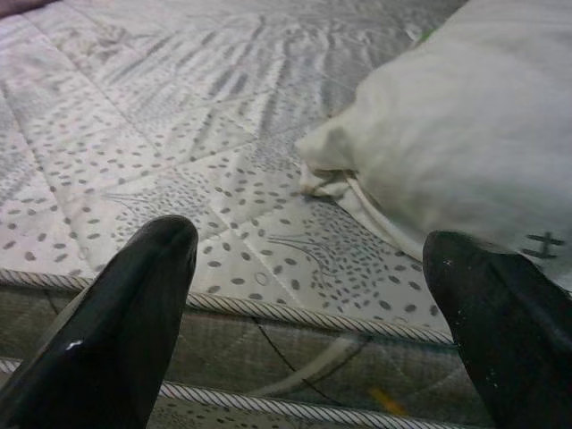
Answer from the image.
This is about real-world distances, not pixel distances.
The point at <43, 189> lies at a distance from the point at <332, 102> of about 14 inches.
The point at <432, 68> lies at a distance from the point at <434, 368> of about 8 inches.
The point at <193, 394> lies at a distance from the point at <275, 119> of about 12 inches.
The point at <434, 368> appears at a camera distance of 9 inches.
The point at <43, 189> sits 12 inches from the camera.
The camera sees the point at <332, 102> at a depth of 19 inches.
